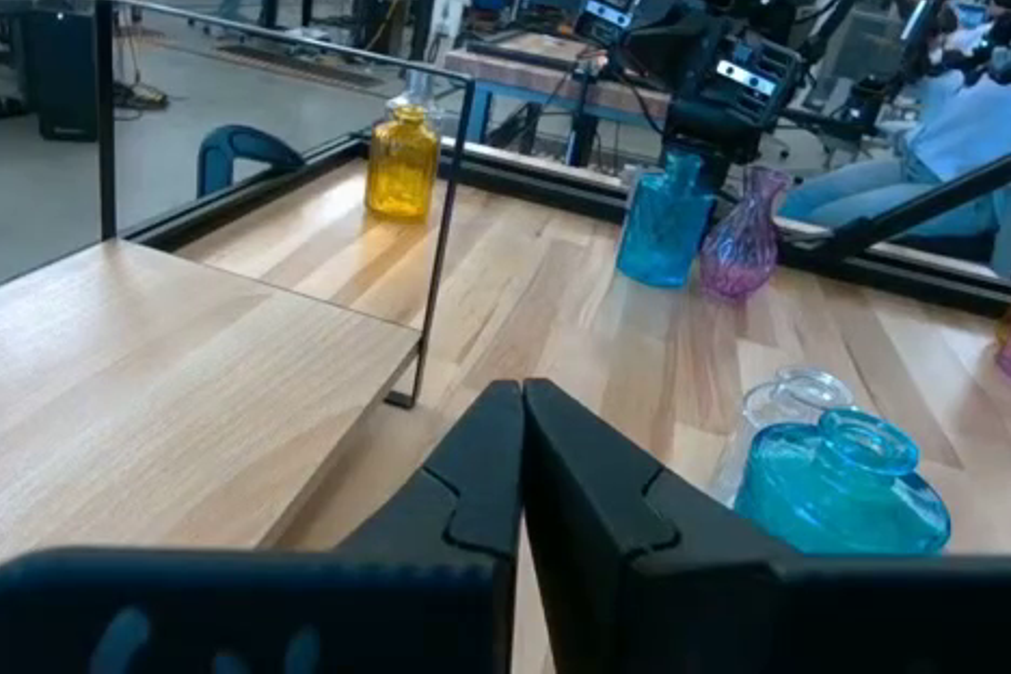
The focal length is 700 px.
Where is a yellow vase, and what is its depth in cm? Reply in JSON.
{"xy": [402, 163], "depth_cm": 63.1}
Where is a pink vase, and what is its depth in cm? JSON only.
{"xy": [739, 253], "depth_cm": 58.4}
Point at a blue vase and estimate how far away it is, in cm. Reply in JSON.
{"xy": [834, 493], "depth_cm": 24.2}
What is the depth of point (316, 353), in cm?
34.2
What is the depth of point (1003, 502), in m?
0.400
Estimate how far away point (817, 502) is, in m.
0.243
